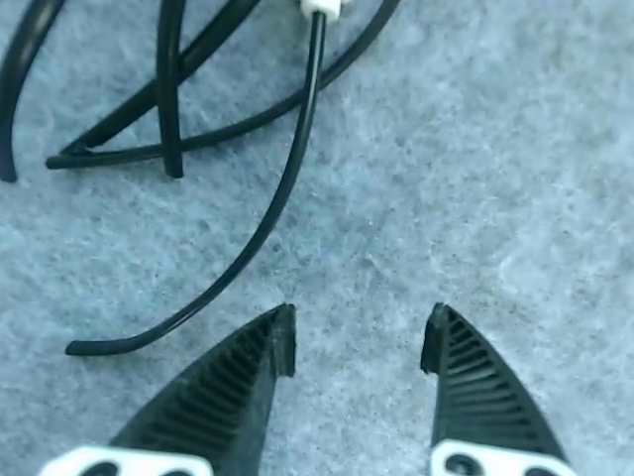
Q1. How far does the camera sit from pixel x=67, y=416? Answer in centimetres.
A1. 13.6

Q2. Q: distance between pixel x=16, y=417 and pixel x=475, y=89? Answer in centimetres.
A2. 17.0

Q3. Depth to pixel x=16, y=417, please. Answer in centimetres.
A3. 13.6

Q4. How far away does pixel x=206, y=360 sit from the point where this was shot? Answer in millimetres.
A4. 98

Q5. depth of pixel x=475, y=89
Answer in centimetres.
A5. 13.1

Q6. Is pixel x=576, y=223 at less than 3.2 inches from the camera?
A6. Nope.

